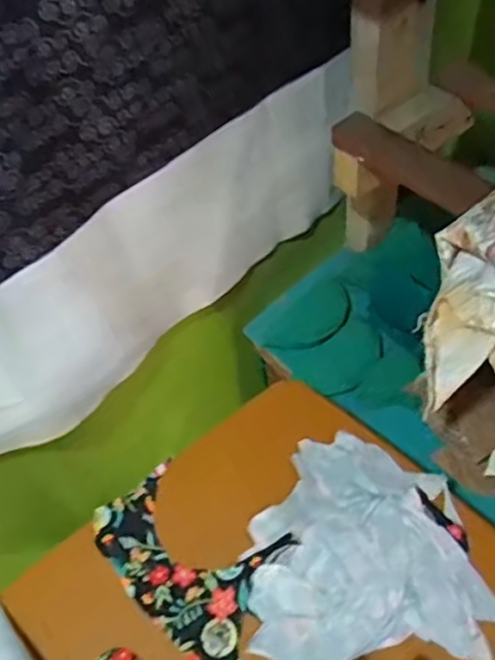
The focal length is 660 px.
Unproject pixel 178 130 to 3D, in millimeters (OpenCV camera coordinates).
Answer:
(-66, -191, 624)

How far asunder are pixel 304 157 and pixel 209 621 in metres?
0.530

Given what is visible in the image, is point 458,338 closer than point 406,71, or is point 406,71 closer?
point 458,338

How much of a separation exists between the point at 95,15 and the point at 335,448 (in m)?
0.419

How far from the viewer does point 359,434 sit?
2.095 feet

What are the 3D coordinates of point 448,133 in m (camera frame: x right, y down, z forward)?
(0.226, -0.222, 0.740)

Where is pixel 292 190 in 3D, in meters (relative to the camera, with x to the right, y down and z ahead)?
(0.057, -0.177, 0.832)

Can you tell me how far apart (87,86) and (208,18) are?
13.3 cm

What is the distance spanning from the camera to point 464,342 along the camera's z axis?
1.723 ft

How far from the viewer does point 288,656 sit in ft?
1.693

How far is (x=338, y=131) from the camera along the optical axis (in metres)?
0.654

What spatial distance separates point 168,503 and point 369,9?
1.628ft

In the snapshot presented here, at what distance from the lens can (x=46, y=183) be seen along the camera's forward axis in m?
0.543

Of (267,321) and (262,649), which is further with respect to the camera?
(267,321)

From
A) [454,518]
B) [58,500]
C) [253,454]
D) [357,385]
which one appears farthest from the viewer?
[58,500]

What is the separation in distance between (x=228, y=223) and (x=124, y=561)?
0.388 metres

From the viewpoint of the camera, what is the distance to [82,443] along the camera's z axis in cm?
90.7

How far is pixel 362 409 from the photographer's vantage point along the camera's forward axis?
0.763 metres

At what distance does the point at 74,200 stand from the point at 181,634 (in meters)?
0.371

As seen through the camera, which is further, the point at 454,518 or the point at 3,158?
the point at 454,518

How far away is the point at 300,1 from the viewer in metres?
0.613

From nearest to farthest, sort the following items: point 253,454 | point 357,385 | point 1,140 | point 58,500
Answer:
1. point 1,140
2. point 253,454
3. point 357,385
4. point 58,500

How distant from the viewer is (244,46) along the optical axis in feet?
2.019
